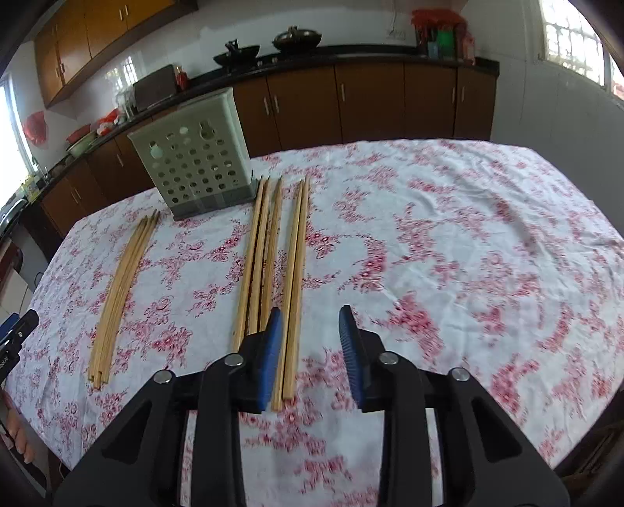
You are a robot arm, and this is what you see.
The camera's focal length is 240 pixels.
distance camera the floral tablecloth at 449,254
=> 198 mm
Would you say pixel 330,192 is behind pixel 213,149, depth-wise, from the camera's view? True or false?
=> true
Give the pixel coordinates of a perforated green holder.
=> 193,160
